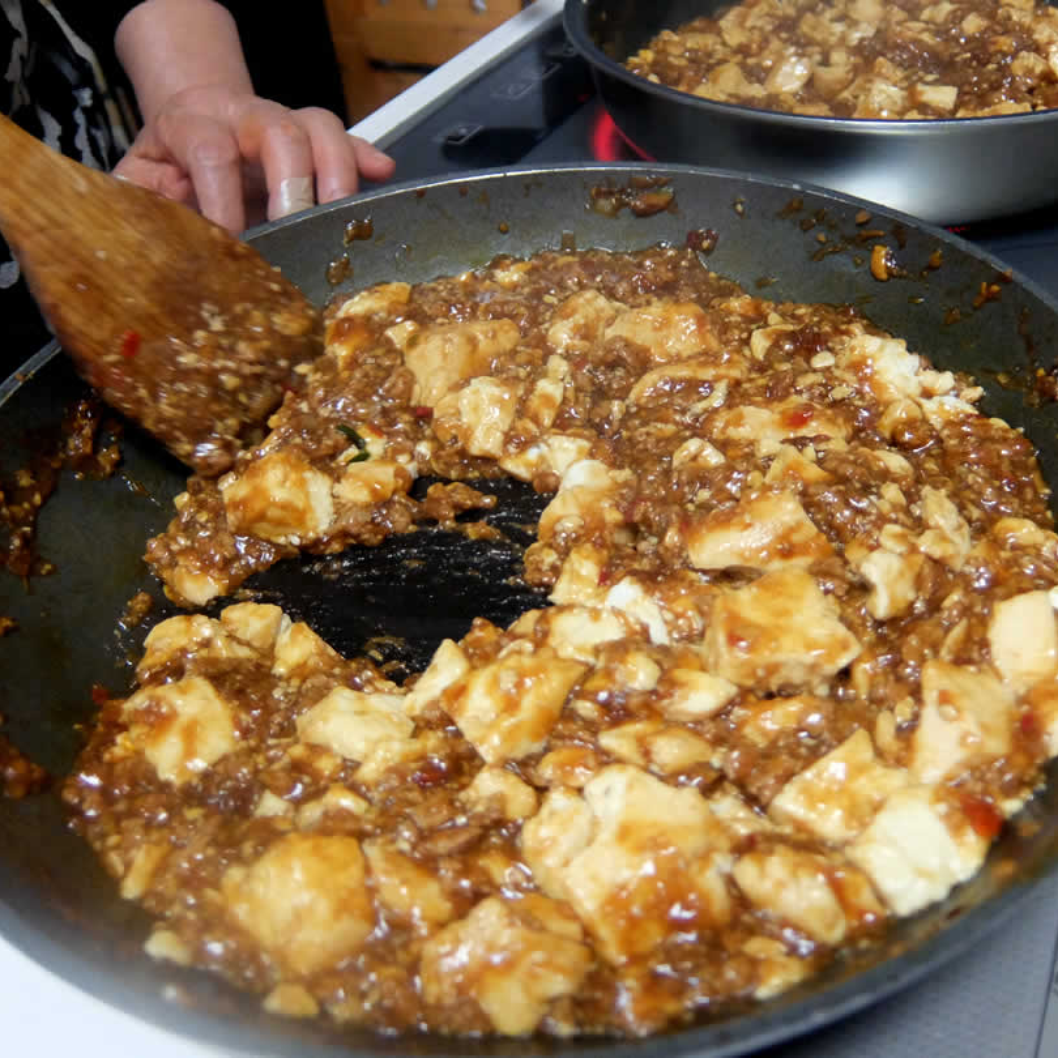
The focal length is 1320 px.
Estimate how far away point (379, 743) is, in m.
0.297
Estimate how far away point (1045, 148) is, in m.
0.385
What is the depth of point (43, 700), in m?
0.318
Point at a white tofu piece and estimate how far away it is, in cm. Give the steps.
Location: (634, 861)
Edge pixels: (529, 822), (729, 899)
Apparent size = sqrt((729 - 529)**2 + (899 - 822)**2) = 214 px
Actual size ~ 4.3 cm
Depth = focal length * actual size / apparent size = 1320 * 4.3 / 214 = 26.5 cm
